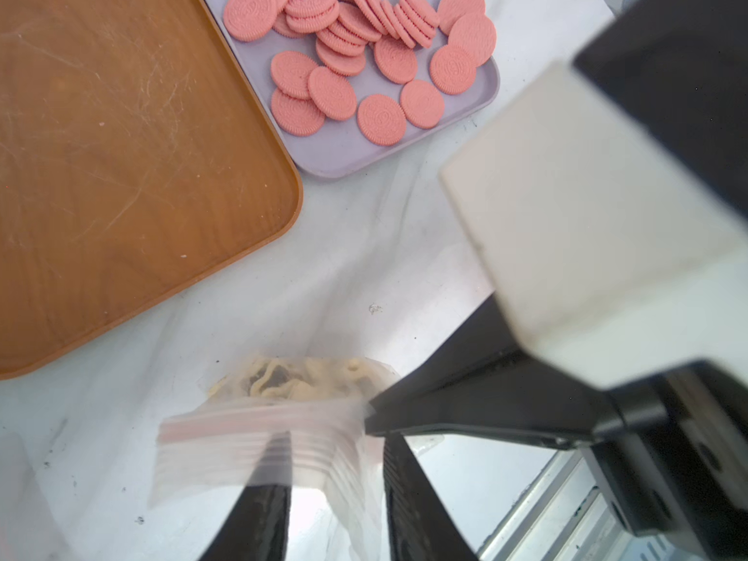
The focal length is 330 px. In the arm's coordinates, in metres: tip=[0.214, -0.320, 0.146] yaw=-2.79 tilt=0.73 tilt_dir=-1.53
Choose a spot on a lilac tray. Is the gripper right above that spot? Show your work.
Lilac tray: pixel (343, 155)
Going straight down, the gripper lands at: (289, 391)
Error right in the image ≈ 0.037 m
Error up in the image ≈ 0.167 m
Image right, in the arm's axes = (cos(yaw), sin(yaw)) = (cos(-2.79), sin(-2.79)) = (-0.939, -0.344)
Image up, in the arm's axes = (-sin(yaw), cos(yaw)) = (0.344, -0.939)
Move = error right × image right + error up × image up = 0.037 × (-0.939, -0.344) + 0.167 × (0.344, -0.939) = (0.023, -0.170) m
Goal = tip + move = (0.214, -0.320) + (0.023, -0.170) = (0.237, -0.490) m
Length of the move = √(0.023² + (-0.170)²) = 0.172 m
Lined up (within 0.02 m)? 0.172 ≥ 0.02, so no
